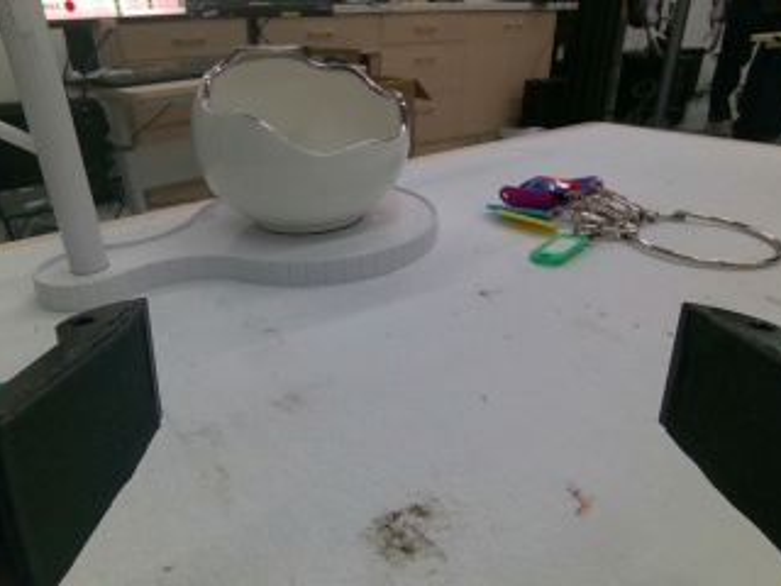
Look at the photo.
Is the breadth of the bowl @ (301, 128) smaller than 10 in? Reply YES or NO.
YES
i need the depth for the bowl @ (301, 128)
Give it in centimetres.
Approximately 37.9 cm.
